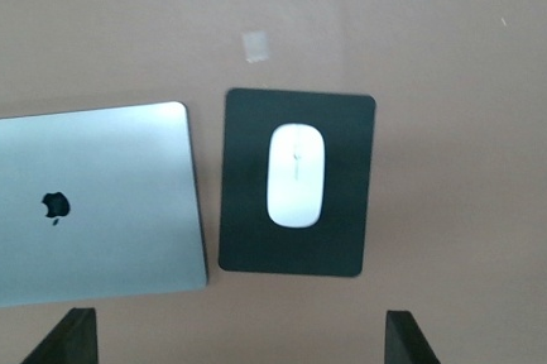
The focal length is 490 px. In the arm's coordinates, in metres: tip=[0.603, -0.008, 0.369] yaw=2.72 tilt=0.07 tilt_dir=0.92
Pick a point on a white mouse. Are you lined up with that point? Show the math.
White mouse: pixel (296, 178)
Going straight down, the gripper lands at: (269, 140)
Gap right in the picture: about 0.029 m
Gap up in the picture: about -0.044 m
Picture right, in the arm's axes = (cos(yaw), sin(yaw)) = (cos(2.72), sin(2.72)) = (-0.912, 0.409)
Picture up, in the arm's axes = (-sin(yaw), cos(yaw)) = (-0.409, -0.912)
Move = gap right * picture right + gap up * picture up = 0.029 * (-0.912, 0.409) + (-0.044) * (-0.409, -0.912) = (-0.008, 0.052) m
Goal = tip + move = (0.603, -0.008) + (-0.008, 0.052) = (0.595, 0.044) m
Distance to move = sqrt((-0.008)^2 + 0.052^2) = 0.053 m
Lined up (within 0.02 m)? 0.053 >= 0.02, so no
